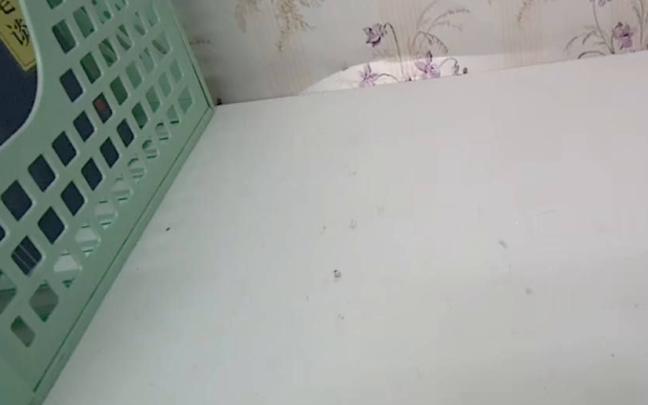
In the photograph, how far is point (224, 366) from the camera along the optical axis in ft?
0.882

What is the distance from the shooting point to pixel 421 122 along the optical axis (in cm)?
39.1

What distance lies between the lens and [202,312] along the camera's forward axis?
0.983 ft

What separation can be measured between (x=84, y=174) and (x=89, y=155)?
0.011 m

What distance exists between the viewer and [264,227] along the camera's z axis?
0.341m

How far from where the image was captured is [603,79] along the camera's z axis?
0.379 meters

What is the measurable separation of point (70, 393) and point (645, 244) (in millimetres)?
281

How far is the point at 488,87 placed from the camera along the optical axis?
40.8 centimetres

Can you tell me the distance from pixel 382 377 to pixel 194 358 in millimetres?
92

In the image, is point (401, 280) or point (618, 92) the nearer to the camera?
point (401, 280)

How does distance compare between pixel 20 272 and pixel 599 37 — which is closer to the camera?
pixel 20 272

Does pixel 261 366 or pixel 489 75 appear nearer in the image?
pixel 261 366

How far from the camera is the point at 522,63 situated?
453mm

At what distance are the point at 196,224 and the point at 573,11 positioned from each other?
1.111 ft

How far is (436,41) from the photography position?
0.456 m

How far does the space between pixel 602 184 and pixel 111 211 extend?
287 mm

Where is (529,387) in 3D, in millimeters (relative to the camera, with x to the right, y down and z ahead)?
(85, 73, 210)

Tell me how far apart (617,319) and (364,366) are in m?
0.117

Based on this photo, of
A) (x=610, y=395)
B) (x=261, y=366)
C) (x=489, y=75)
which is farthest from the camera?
(x=489, y=75)

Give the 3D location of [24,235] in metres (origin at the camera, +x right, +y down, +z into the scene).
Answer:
(-0.126, 0.012, 0.288)

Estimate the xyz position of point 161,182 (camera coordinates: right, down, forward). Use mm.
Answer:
(-99, -13, 395)

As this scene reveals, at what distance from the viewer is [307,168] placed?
0.379 metres

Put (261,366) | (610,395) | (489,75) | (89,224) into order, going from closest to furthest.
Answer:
(610,395)
(261,366)
(89,224)
(489,75)
